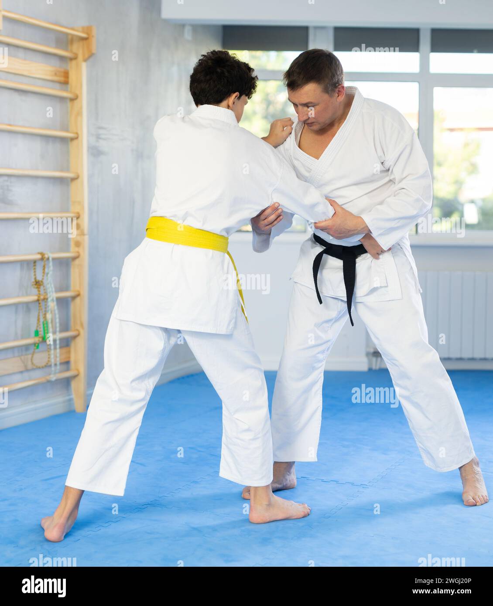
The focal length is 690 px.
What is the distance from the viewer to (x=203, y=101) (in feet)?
6.64

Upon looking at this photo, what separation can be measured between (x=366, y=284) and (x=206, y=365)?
64 centimetres

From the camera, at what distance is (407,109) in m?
4.96

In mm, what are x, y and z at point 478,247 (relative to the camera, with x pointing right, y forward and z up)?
(1681, 4977, 400)

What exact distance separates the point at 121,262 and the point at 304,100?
218cm

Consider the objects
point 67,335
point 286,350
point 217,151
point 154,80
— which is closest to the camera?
point 217,151

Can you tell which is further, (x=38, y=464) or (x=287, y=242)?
(x=287, y=242)

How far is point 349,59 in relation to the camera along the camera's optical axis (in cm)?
489

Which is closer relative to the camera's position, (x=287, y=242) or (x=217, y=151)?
(x=217, y=151)

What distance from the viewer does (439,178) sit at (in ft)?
16.4

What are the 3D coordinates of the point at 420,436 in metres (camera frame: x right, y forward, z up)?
(0.59, 2.34, -0.46)

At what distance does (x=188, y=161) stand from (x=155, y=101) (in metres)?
2.56

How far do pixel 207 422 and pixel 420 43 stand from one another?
126 inches

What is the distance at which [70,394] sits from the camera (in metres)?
3.71

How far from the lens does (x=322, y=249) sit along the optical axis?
95.7 inches

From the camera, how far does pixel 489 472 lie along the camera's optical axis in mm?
2660

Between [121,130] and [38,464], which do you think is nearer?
[38,464]

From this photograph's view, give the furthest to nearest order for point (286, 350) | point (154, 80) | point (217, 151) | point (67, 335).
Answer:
point (154, 80) > point (67, 335) > point (286, 350) > point (217, 151)

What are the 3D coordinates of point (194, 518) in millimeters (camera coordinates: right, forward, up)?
(-167, 2201, -690)

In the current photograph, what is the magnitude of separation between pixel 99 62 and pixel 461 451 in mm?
2813

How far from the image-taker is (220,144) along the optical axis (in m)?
1.94

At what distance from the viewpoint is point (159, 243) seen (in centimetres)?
198

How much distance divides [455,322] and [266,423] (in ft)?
10.1
